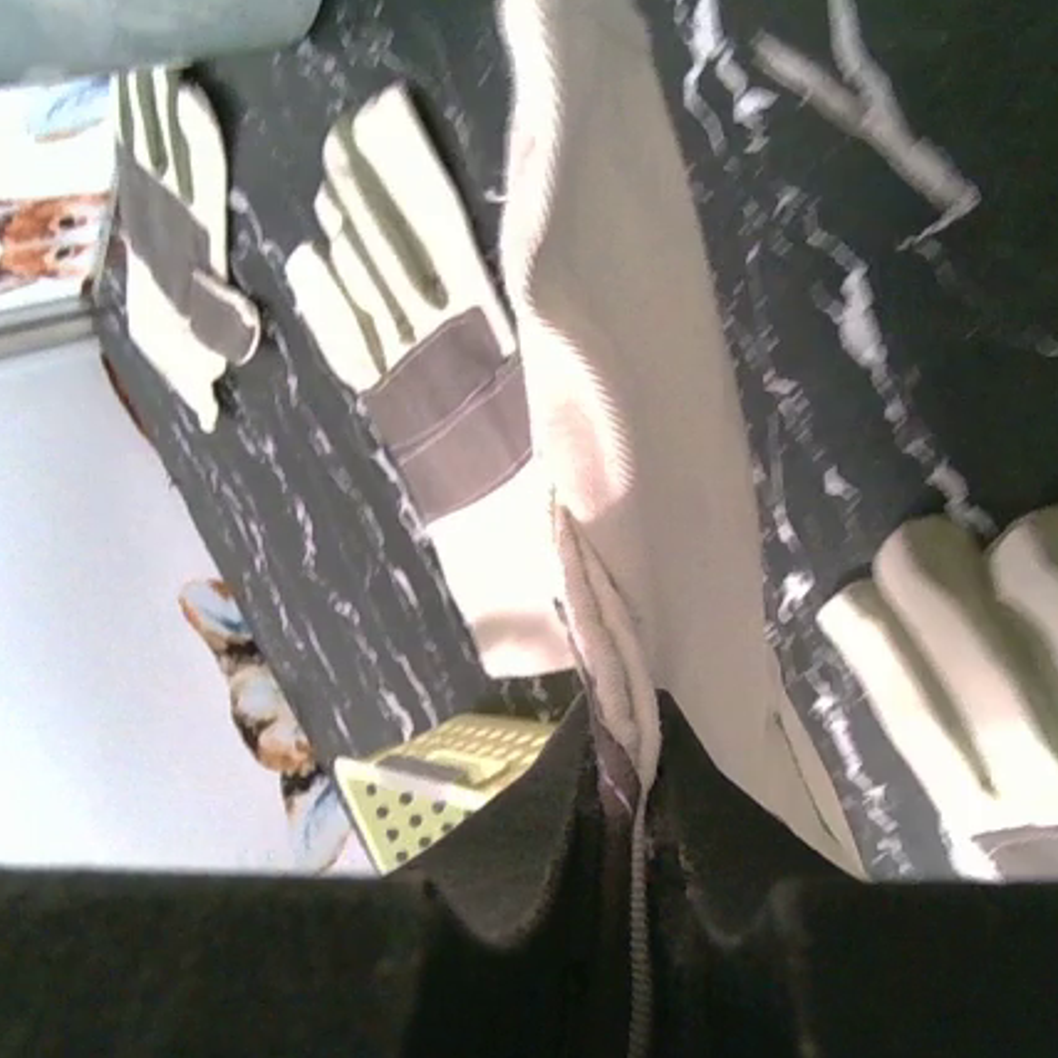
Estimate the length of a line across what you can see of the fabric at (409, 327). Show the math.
Real size ≈ 25.9 cm
Opposite edges: (330, 138), (553, 670)
Apparent size = √((553 - 330)² + (670 - 138)²) = 577 px
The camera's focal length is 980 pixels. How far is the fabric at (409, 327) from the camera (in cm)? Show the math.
Depth = focal length · real size / apparent size = 980 · 25.9 / 577 = 44.0 cm
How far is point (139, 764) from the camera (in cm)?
84.3
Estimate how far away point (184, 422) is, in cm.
76.0
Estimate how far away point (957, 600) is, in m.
0.281
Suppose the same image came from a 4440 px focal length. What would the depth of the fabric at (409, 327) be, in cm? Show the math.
Depth = focal length · real size / apparent size = 4440 · 25.9 / 577 = 199.3 cm
